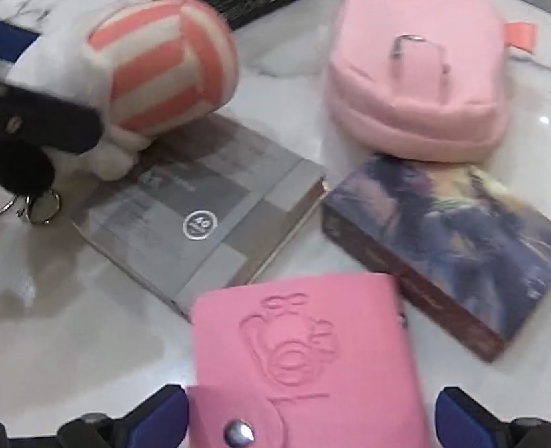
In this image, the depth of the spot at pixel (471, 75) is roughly 18.4 centimeters.
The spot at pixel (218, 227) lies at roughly 19.1 centimeters from the camera.
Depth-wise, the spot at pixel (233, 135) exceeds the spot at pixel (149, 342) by 3.3 centimeters.
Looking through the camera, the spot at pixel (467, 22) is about 21.5 centimeters away.
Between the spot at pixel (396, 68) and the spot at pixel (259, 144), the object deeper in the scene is the spot at pixel (259, 144).
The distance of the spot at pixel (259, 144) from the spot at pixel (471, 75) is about 9.3 centimeters.
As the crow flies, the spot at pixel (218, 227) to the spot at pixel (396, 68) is 9.1 centimeters.
